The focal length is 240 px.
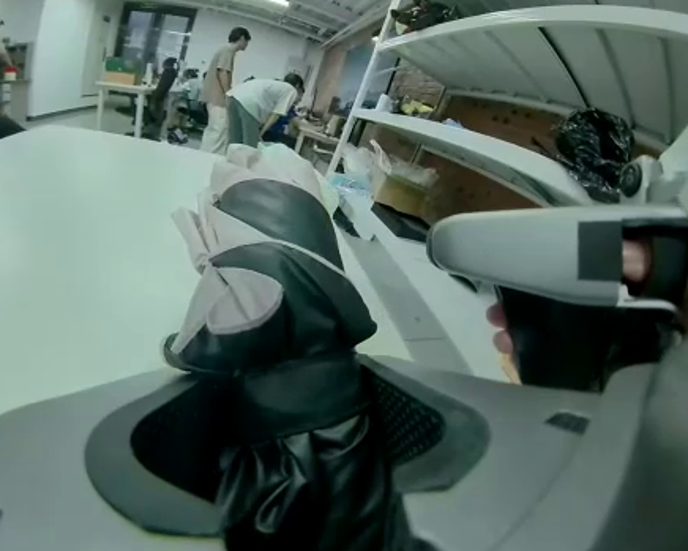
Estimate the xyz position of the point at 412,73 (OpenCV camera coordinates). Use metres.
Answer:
(0.713, -1.747, 1.715)

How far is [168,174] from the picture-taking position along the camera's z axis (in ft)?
0.830

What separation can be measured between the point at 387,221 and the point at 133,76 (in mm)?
2769

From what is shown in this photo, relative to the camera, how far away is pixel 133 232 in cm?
15.0

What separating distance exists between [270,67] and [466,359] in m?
5.034

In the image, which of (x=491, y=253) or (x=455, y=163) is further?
(x=455, y=163)

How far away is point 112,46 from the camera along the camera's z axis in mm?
1847

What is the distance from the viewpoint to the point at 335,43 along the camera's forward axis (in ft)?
10.307

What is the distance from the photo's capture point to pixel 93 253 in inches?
4.52

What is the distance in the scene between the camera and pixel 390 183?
1.107 m

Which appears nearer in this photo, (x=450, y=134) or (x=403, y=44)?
(x=450, y=134)

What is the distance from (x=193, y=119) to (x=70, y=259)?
4156 millimetres

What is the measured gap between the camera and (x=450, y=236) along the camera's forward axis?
9.9 cm

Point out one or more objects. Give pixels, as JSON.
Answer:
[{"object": "black fabric", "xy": [275, 297]}]

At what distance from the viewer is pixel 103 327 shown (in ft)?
0.297

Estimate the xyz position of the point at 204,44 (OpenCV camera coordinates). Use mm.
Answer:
(-2312, -4211, 2623)

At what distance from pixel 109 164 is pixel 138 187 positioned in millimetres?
89

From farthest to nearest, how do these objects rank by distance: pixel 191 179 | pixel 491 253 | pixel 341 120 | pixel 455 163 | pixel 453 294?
pixel 341 120 > pixel 455 163 > pixel 453 294 > pixel 191 179 > pixel 491 253
